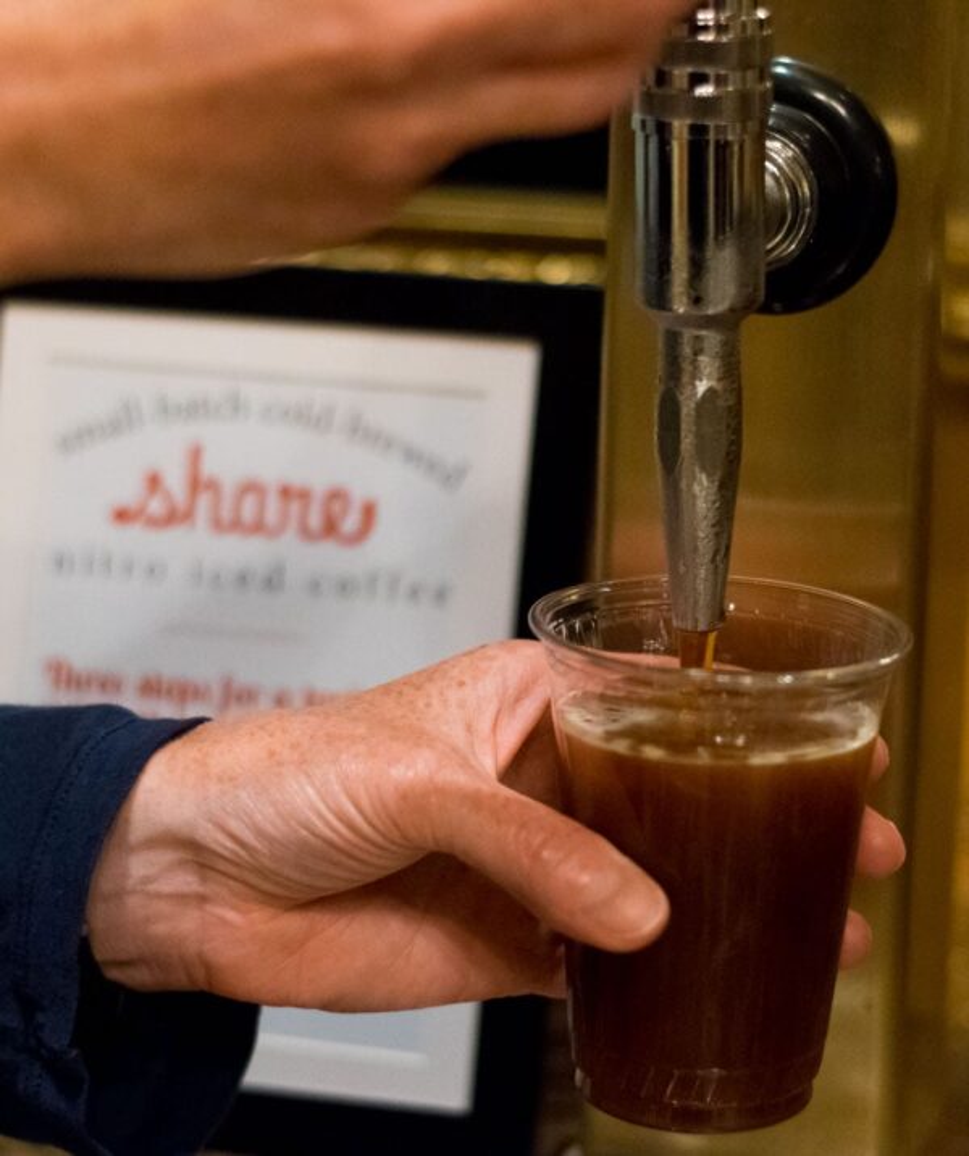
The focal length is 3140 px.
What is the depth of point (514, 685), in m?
0.874
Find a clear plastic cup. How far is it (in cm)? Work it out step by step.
Position in the image: (719, 835)
Endpoints: (704, 1130), (738, 578)
Size in the image = √((738 − 704)² + (1130 − 578)²) = 553 px
Real size ≈ 13.4 cm
Distance from the camera = focal length × real size ÷ size in the image = 3140 × 13.4 ÷ 553 = 76.1 cm
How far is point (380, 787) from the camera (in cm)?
81.6
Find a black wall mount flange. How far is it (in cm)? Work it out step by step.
Position in the image: (834, 183)
Endpoints: (827, 76), (830, 299)
Size in the image = √((830 − 827)² + (299 − 76)²) = 223 px
Real size ≈ 5.8 cm
Distance from the camera = focal length × real size ÷ size in the image = 3140 × 5.8 ÷ 223 = 81.7 cm
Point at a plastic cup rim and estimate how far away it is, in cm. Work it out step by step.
Position in the image: (719, 675)
Endpoints: (528, 624), (906, 653)
Size in the image = √((906 − 528)² + (653 − 624)²) = 379 px
Real size ≈ 8.9 cm
Distance from the camera = focal length × real size ÷ size in the image = 3140 × 8.9 ÷ 379 = 73.7 cm
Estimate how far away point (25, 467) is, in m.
1.145
